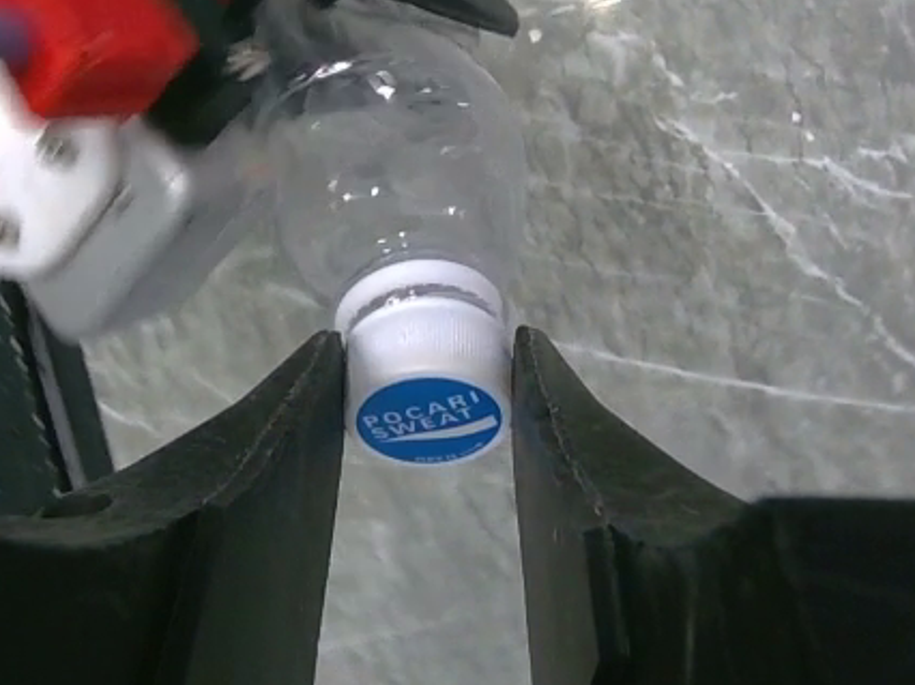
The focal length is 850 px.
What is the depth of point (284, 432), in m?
0.098
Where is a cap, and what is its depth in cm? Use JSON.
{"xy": [424, 323], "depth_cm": 14.0}
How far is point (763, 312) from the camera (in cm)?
38.9
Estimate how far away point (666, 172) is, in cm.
38.4
